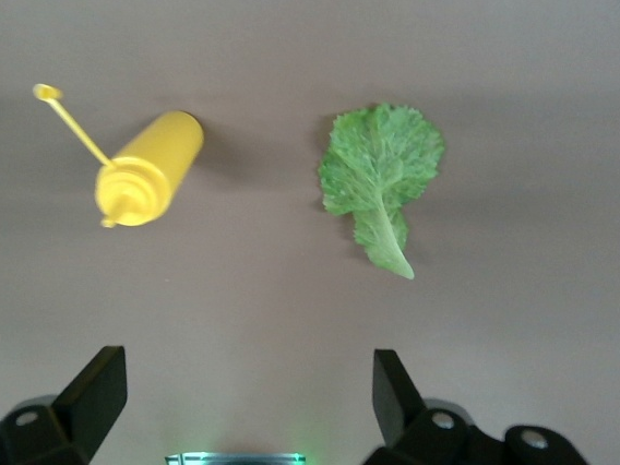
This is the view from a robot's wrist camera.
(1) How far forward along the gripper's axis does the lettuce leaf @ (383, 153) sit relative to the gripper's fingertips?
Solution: approx. 23.4 centimeters
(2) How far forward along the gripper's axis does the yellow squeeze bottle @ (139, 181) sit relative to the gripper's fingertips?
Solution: approx. 10.8 centimeters
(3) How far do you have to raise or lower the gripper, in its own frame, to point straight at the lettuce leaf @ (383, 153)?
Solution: up by 8.1 centimeters
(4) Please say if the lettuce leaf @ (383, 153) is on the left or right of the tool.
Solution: right
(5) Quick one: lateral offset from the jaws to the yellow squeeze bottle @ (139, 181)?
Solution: left by 7.7 centimeters
